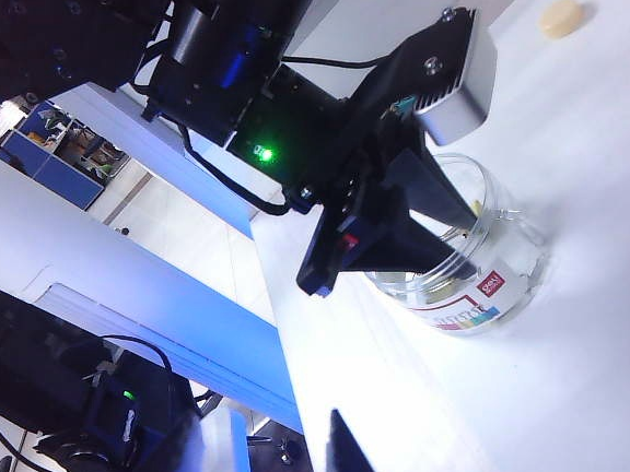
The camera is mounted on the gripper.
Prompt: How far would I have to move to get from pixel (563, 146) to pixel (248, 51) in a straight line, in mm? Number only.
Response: 230

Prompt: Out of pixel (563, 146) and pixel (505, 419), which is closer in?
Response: pixel (505, 419)

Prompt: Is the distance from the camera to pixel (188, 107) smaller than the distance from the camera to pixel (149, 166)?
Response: yes

